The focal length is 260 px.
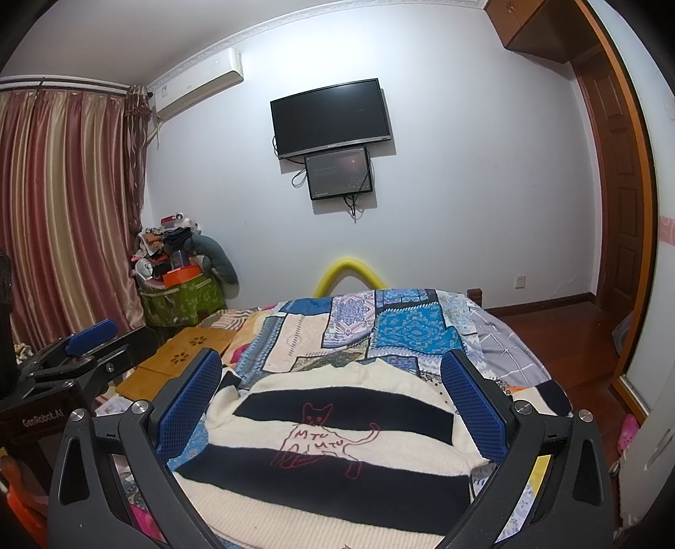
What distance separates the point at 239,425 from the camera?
16.17 inches

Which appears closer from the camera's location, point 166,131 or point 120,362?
point 120,362

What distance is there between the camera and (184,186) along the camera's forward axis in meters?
1.83

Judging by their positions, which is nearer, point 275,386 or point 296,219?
point 275,386

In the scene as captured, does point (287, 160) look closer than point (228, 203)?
Yes

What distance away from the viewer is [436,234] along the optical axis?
1.59 meters

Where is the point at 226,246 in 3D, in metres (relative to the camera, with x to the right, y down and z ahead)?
(-0.800, -0.262, 1.900)

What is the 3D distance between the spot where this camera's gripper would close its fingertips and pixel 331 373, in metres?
0.44

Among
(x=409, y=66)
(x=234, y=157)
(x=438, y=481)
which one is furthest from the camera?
(x=234, y=157)

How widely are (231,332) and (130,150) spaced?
1921 millimetres

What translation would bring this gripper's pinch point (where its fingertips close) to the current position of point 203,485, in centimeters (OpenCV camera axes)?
(-17.5, 24.6, 11.5)

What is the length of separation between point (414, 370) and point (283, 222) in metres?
1.47

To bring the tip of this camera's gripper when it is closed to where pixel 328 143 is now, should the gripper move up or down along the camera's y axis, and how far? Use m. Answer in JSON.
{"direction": "up", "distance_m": 0.889}

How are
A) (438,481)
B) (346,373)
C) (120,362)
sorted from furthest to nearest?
(346,373) → (438,481) → (120,362)

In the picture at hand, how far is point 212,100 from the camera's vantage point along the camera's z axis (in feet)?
5.14

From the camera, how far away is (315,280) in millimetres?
1844

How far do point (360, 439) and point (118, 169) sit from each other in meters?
2.43

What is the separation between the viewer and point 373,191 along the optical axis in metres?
1.59

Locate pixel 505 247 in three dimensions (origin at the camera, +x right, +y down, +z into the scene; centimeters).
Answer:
(122.1, -22.7, 151.1)

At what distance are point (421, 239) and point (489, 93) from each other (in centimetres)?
120.7

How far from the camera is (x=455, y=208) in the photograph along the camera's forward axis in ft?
4.96

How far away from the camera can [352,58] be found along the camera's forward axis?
4.276 ft

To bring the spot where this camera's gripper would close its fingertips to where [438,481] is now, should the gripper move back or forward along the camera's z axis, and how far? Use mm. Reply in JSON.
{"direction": "forward", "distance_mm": 107}

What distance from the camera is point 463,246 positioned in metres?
1.57

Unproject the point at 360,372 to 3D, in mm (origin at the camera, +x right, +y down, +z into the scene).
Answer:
(61, 187, 504)

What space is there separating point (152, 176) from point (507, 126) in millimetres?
2929

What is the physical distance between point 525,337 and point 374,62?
2.11 meters
